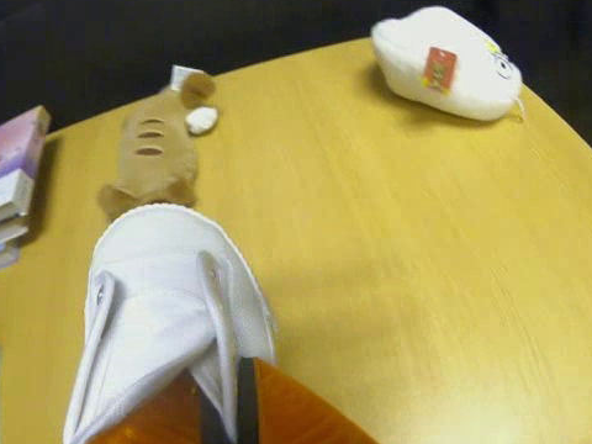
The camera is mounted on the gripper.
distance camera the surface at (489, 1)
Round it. Around 72 centimeters.
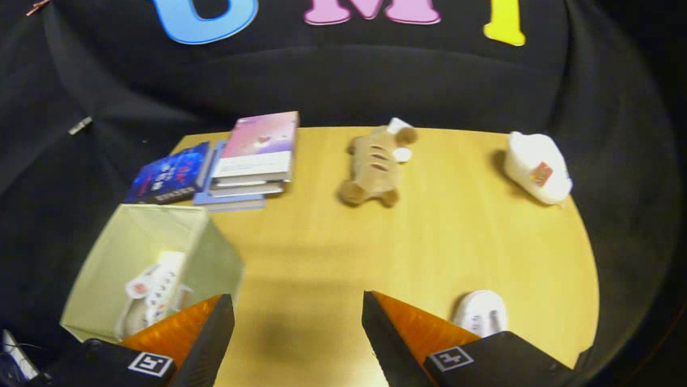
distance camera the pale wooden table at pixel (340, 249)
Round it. Around 45 centimeters.
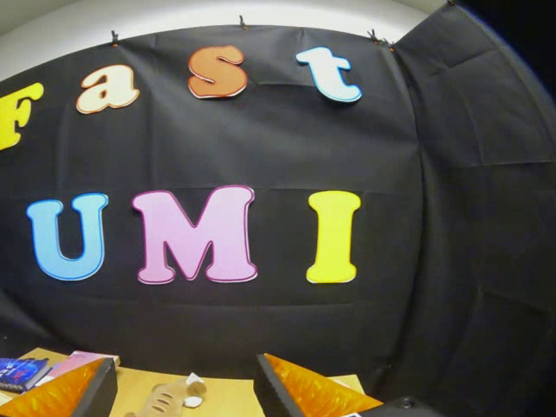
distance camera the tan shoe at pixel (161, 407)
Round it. Around 43 centimeters.
